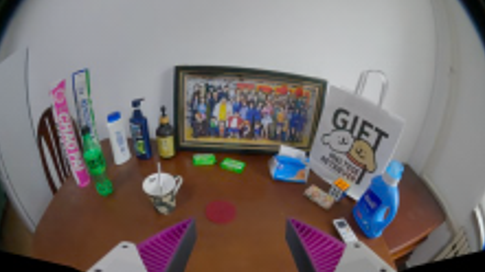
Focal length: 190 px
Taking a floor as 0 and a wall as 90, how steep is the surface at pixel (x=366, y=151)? roughly 87°
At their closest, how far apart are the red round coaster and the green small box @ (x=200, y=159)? roughly 7.3 inches
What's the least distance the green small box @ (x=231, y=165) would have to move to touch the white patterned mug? roughly 6.4 inches
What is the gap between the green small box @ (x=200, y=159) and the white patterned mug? roughly 3.8 inches
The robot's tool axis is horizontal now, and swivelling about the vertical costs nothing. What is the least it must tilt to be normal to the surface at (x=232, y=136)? roughly 10°
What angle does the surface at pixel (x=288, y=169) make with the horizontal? roughly 71°
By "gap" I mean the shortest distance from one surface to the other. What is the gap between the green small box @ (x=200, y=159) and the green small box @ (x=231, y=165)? roughly 1.0 inches
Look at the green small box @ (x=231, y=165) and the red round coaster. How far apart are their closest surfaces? roughly 5.8 inches
